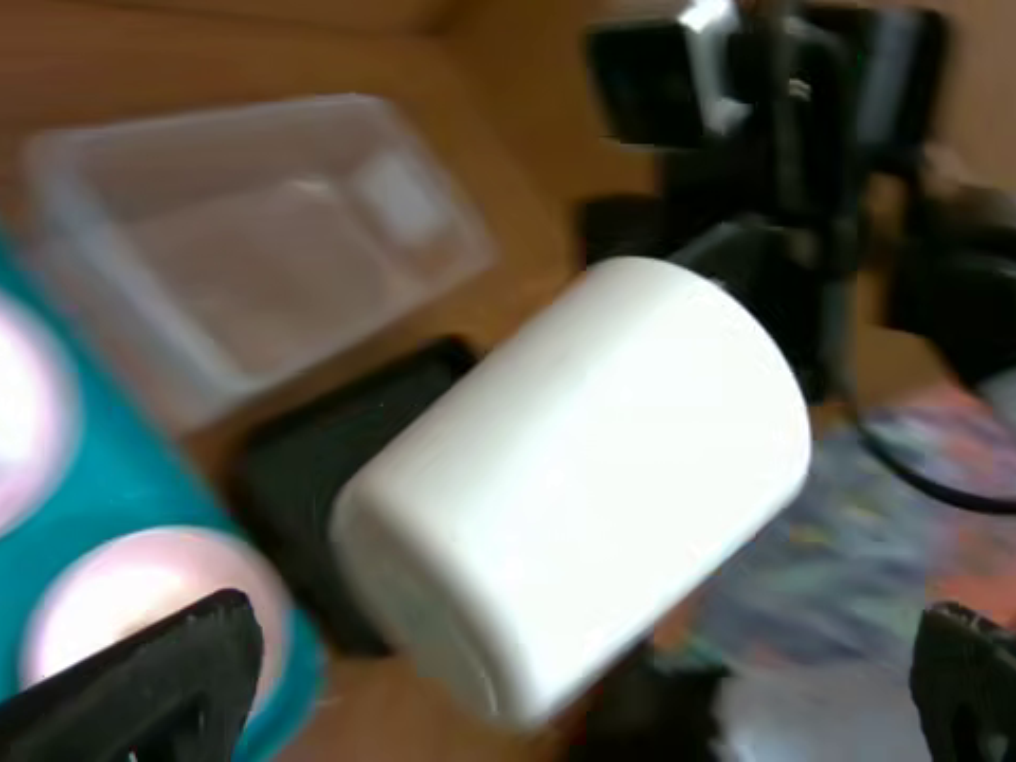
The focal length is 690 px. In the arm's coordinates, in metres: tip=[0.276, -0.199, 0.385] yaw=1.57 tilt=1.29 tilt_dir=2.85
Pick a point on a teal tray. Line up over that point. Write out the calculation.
Teal tray: pixel (132, 490)
Going straight down, the gripper lands: below the image
Gap right in the image ≈ -0.007 m
Gap up in the image ≈ 0.189 m
Image right, in the arm's axes = (cos(yaw), sin(yaw)) = (cos(1.57), sin(1.57)) = (0.001, 1.000)
Image up, in the arm's axes = (-sin(yaw), cos(yaw)) = (-1.000, 0.001)
Move = gap right × image right + gap up × image up = -0.007 × (0.001, 1.000) + 0.189 × (-1.000, 0.001) = (-0.189, -0.007) m
Target = tip + move = (0.276, -0.199) + (-0.189, -0.007) = (0.087, -0.206) m
Distance to move = √((-0.189)² + (-0.007)²) = 0.189 m
Already lined up (within 0.02 m)? 0.189 ≥ 0.02, so no
